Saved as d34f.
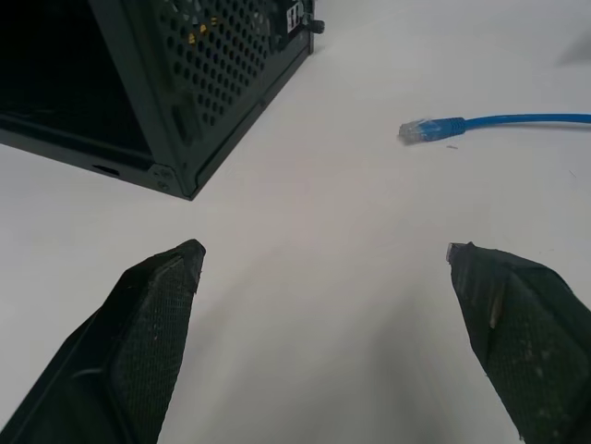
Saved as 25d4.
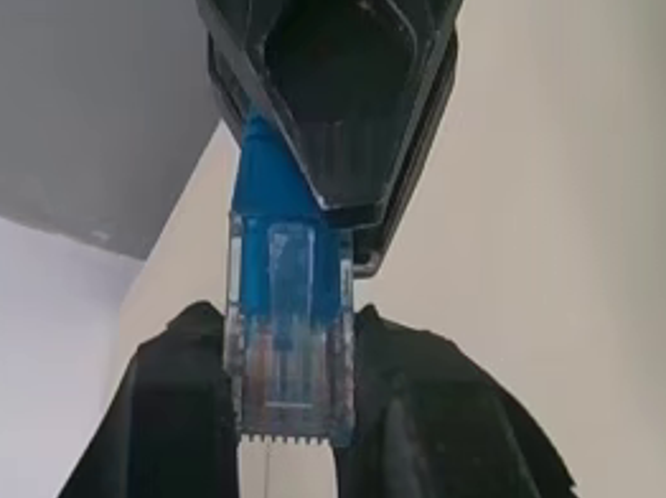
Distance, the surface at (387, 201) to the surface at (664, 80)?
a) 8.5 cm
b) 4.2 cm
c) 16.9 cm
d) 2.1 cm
c
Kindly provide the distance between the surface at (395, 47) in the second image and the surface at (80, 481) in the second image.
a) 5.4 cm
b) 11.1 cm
a
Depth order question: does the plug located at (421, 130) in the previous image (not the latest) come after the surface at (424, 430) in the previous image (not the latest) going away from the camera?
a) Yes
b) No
a
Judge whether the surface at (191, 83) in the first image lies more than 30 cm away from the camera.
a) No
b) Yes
a
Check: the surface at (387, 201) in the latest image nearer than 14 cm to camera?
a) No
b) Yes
b
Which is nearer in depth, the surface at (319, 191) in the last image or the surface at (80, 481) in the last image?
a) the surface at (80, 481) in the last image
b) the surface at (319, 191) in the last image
a
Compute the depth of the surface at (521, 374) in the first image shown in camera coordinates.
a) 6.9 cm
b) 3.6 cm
a
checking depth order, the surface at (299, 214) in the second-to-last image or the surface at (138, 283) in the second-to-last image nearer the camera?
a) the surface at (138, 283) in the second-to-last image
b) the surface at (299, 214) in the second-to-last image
a
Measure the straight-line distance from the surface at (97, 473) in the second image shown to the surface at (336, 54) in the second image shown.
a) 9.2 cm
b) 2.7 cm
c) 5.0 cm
c
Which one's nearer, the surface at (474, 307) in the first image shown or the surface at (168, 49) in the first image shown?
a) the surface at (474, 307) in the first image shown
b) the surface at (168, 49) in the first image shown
a
